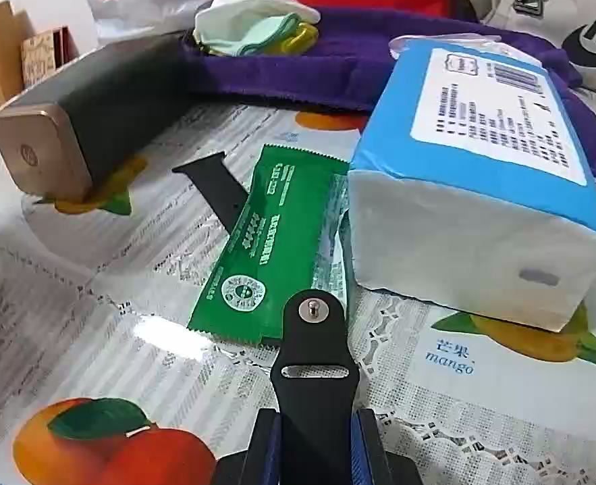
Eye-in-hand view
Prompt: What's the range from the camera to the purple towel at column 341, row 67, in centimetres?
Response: About 25.2 cm

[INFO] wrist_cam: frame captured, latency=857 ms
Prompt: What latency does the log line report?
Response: 857 ms

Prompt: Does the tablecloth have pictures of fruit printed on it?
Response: Yes, it does.

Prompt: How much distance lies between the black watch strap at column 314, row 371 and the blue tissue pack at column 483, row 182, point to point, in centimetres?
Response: About 7.9 cm

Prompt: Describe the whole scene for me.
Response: A gripper at the bottom of the view holds a black strap with a metal stud over a patterned tablecloth. Several items lie on the table, including a packet, a blue and white pack and a dark box-shaped object with a copper-coloured end. Purple fabric and some lighter cloths are at the back.

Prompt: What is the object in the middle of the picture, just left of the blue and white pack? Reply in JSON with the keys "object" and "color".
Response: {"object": "sealed packet", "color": "green"}

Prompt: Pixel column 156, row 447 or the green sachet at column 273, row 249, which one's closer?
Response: Pixel column 156, row 447

